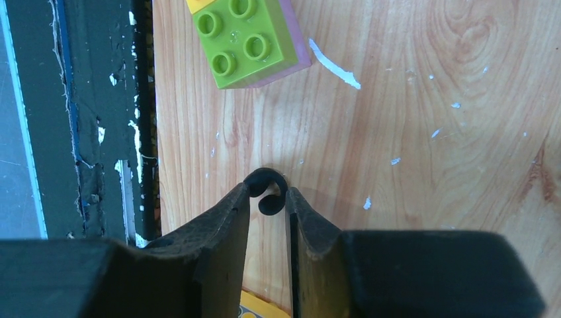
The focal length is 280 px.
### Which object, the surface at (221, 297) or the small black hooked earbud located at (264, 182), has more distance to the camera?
small black hooked earbud located at (264, 182)

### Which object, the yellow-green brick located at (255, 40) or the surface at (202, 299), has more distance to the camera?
yellow-green brick located at (255, 40)

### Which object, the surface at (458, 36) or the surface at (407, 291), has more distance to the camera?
surface at (458, 36)

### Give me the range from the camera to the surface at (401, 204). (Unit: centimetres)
14.0

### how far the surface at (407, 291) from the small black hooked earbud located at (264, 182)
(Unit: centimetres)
12.8

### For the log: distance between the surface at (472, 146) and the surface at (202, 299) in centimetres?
12.3

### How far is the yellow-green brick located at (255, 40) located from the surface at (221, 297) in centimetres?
8.9

